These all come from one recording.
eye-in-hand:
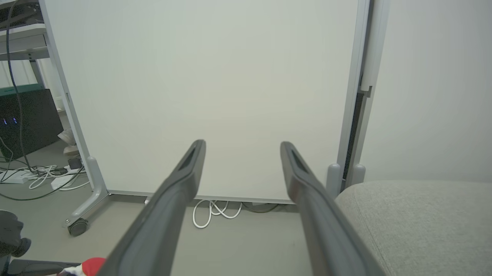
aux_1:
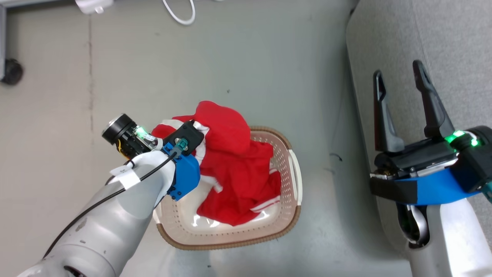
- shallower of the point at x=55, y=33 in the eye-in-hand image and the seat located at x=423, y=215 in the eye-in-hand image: the seat located at x=423, y=215 in the eye-in-hand image
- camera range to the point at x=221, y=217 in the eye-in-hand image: 76.3 centimeters
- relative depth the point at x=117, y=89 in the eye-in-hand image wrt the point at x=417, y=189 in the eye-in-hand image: 31.5 centimeters
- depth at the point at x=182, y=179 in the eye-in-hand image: 8.1 centimeters
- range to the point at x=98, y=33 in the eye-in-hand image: 58.3 centimeters
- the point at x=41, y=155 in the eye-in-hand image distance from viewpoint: 140.8 centimeters
